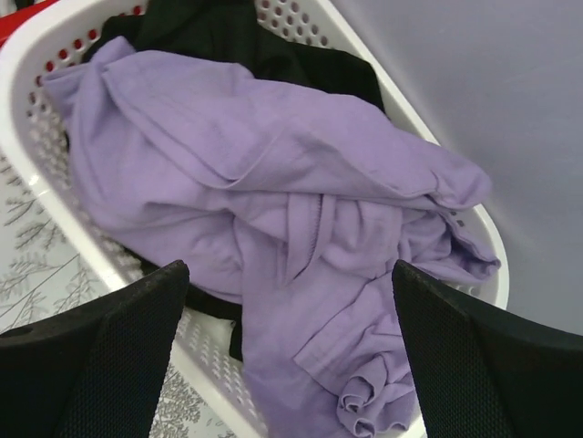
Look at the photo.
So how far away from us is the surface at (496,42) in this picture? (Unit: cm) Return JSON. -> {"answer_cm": 21.3}
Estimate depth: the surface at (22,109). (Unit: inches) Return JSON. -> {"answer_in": 8.1}
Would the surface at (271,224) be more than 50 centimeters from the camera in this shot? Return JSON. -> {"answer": false}
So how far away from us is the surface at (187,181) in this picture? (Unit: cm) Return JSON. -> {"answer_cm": 18.7}
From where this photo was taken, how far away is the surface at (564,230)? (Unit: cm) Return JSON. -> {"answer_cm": 25.6}
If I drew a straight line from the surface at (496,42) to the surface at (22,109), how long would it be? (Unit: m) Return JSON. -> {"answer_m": 0.283}
